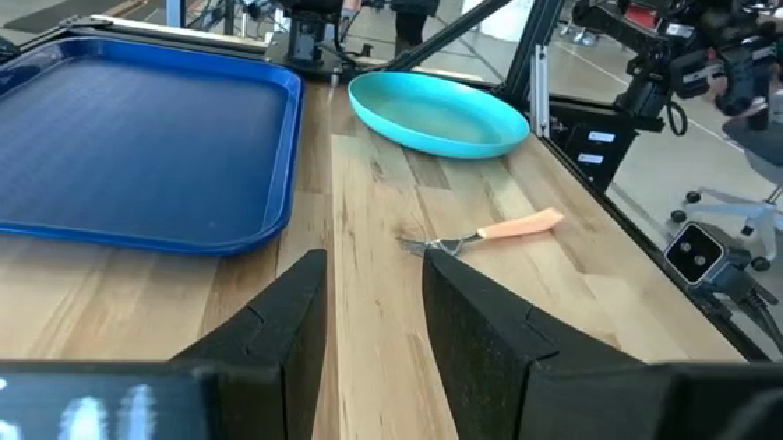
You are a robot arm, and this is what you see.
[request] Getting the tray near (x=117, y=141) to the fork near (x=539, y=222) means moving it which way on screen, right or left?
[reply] Right
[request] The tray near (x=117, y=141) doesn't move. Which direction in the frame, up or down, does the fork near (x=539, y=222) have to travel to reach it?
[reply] Up
